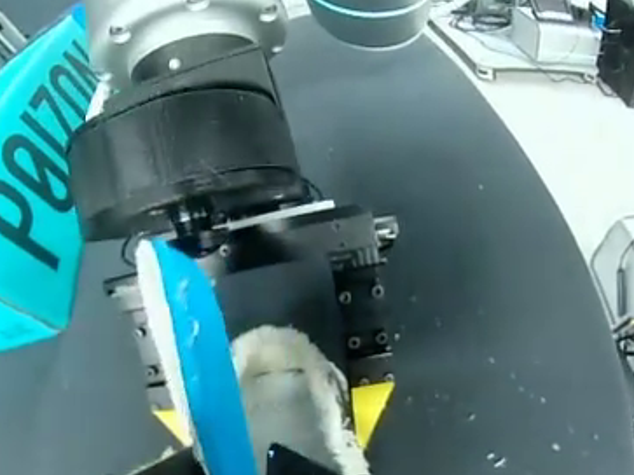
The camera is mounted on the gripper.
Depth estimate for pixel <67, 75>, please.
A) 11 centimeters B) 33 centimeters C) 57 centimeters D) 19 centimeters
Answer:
B) 33 centimeters
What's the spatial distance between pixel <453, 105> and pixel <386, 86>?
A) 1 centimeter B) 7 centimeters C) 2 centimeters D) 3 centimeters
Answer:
B) 7 centimeters
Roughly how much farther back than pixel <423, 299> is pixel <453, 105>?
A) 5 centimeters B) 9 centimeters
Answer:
B) 9 centimeters
